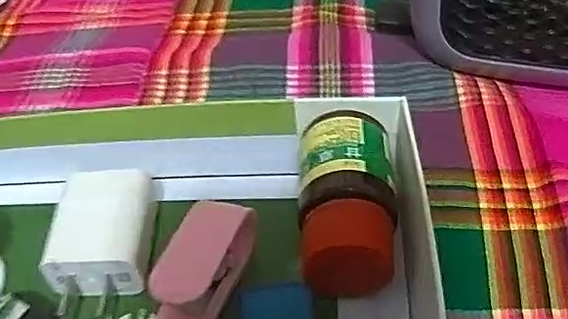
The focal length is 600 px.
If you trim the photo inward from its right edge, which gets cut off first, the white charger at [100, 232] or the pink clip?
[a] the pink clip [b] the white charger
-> [a] the pink clip
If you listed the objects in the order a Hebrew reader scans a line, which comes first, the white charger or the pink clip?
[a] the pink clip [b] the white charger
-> [a] the pink clip
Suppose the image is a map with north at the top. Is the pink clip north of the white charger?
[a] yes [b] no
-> [b] no
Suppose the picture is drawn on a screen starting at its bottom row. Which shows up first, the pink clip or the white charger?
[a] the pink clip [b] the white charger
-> [a] the pink clip
